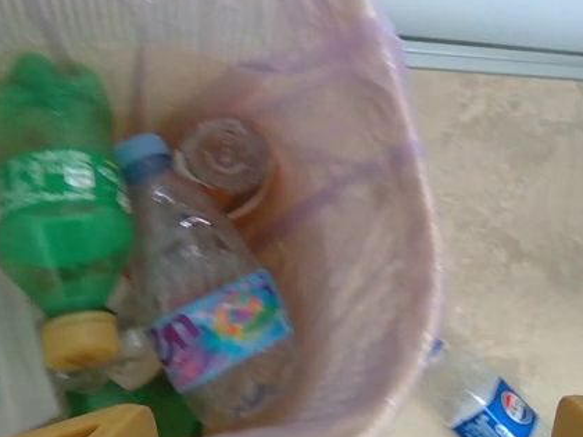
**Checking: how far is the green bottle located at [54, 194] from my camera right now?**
257 millimetres

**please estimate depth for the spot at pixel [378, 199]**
207 millimetres

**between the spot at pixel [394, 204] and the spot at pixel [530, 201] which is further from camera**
the spot at pixel [530, 201]

